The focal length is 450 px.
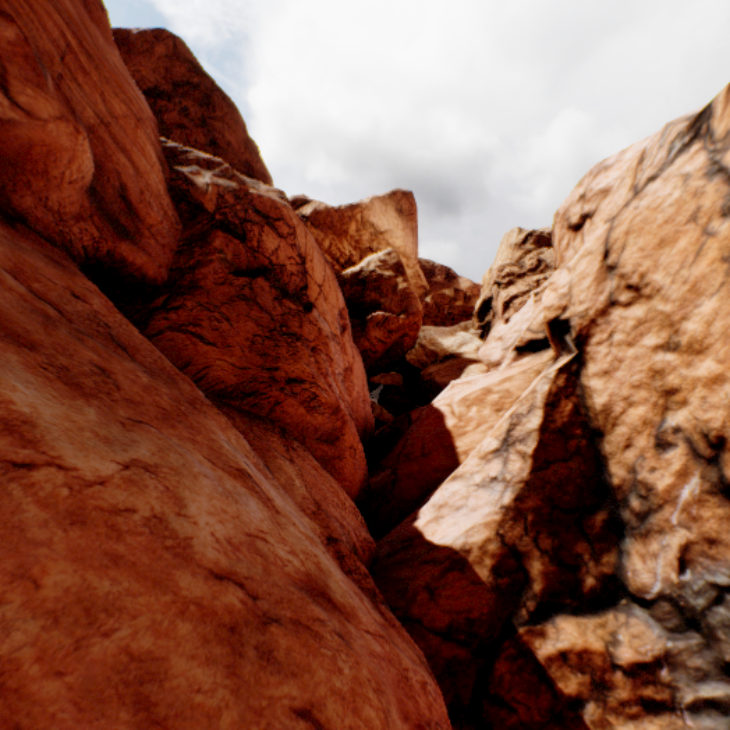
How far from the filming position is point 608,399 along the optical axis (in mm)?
13108

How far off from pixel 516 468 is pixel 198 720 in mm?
11042

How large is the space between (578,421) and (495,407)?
5.57m

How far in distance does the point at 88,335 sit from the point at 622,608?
44.7 ft

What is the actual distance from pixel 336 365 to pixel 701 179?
540 inches

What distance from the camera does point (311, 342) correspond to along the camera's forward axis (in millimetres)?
18763

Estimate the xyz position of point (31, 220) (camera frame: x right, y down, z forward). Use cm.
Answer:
(-805, -345, 1073)

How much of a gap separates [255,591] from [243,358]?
34.2 feet

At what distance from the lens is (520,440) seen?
13.6 m

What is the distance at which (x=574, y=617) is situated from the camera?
36.2ft

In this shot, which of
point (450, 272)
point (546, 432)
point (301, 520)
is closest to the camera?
point (301, 520)

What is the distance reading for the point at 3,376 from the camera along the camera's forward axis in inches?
199

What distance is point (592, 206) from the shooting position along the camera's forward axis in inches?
695

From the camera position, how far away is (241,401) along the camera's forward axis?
1352cm

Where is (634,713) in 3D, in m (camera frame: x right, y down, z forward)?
(5.98, 7.76, 9.63)

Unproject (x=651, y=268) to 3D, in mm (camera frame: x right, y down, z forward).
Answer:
(7789, -2600, 12596)

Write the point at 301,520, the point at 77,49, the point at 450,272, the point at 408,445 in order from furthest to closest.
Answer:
1. the point at 450,272
2. the point at 408,445
3. the point at 77,49
4. the point at 301,520

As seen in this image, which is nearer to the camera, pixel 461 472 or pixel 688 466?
pixel 688 466

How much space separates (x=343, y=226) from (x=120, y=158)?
4181 centimetres

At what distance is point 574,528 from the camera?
40.3ft

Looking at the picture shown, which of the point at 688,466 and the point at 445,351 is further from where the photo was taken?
the point at 445,351

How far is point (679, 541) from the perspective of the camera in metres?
10.7

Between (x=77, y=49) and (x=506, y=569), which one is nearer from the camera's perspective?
(x=506, y=569)
